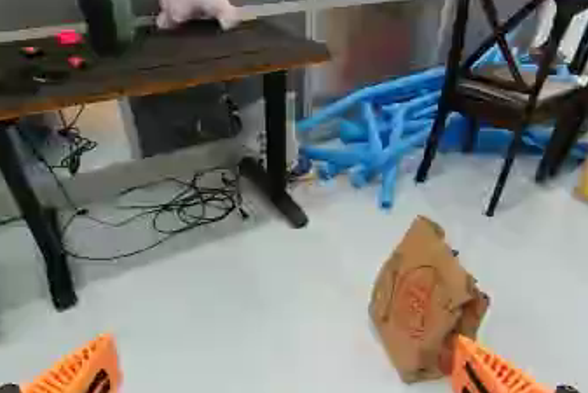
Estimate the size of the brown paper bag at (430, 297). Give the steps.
Physical size ≈ 34.7 cm
Endpoints: (389, 357), (458, 258)
Apparent size = √((458 − 389)² + (357 − 258)²) = 121 px
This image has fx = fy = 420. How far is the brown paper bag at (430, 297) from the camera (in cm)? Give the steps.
Distance from the camera = focal length × physical size ÷ apparent size = 420 × 34.7 ÷ 121 = 120.4 cm
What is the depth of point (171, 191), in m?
1.872
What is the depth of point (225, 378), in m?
1.150
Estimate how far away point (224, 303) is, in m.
1.366
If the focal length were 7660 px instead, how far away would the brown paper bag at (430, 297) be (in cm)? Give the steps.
Distance from the camera = focal length × physical size ÷ apparent size = 7660 × 34.7 ÷ 121 = 2196.7 cm
